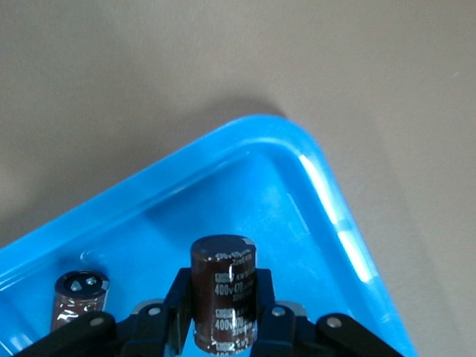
Input: For my lab report, what is the width of the brown capacitor?
Output: About 2.7 centimetres.
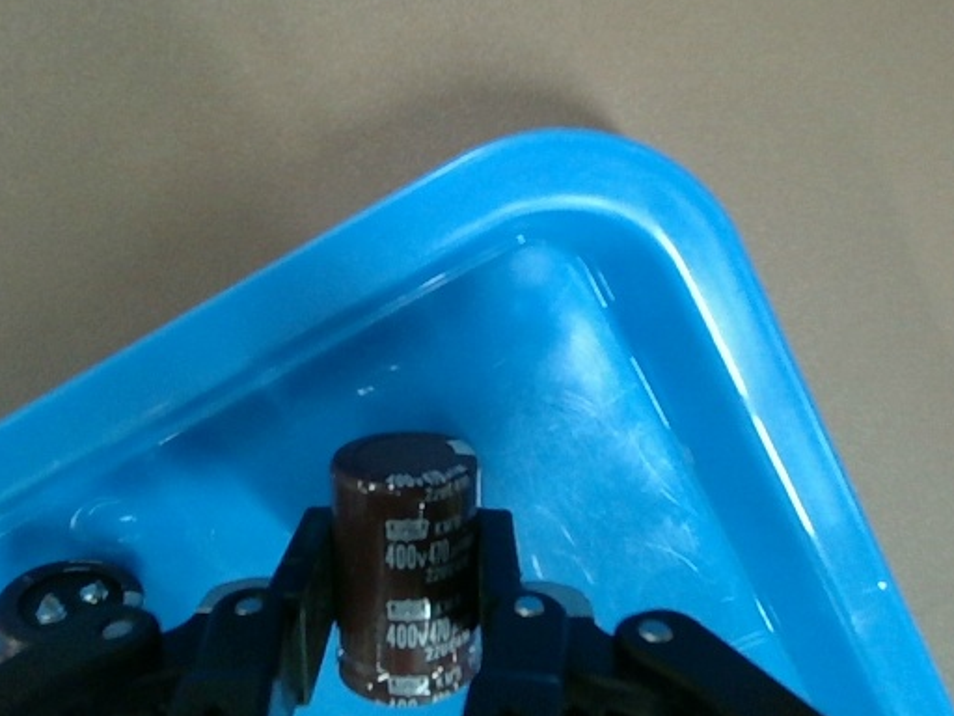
Input: For my lab report, what is the width of the capacitor?
Output: About 2.7 centimetres.
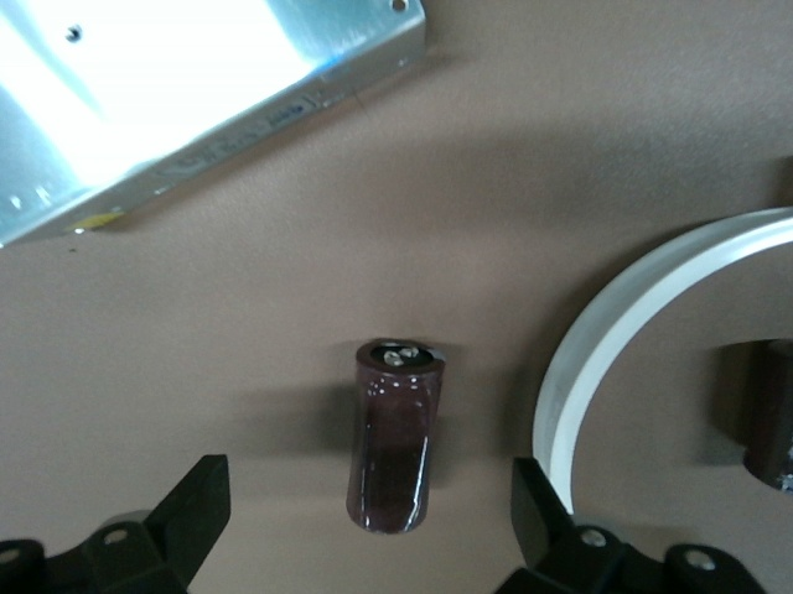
Input: For my lab report, what is the width of the dark brown capacitor?
Output: About 2.5 centimetres.
